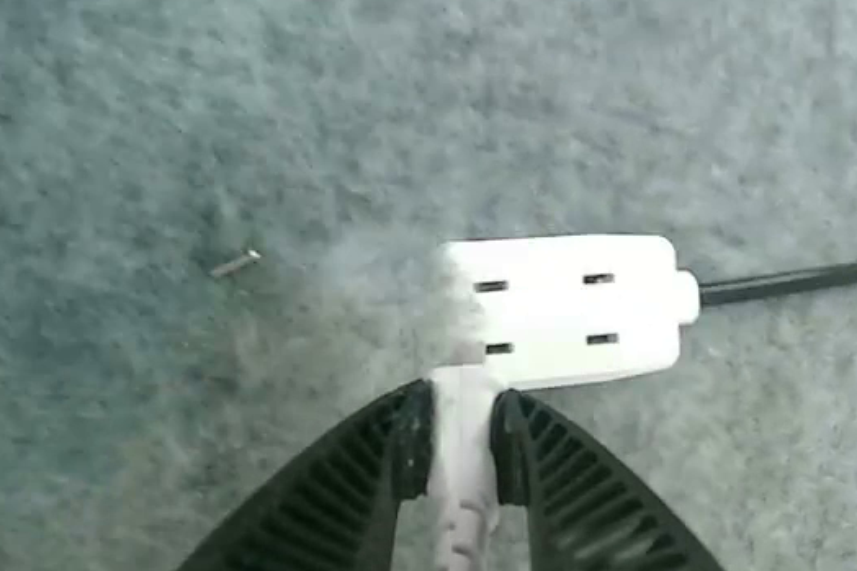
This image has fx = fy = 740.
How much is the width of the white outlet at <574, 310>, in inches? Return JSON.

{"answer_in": 1.2}

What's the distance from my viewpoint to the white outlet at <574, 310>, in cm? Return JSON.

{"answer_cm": 14.7}

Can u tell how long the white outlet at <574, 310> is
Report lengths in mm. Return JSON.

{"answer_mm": 49}

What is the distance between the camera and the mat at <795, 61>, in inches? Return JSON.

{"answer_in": 6.8}

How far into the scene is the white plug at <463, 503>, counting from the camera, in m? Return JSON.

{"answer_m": 0.123}

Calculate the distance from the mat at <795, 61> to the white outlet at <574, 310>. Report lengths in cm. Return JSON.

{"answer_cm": 8.2}

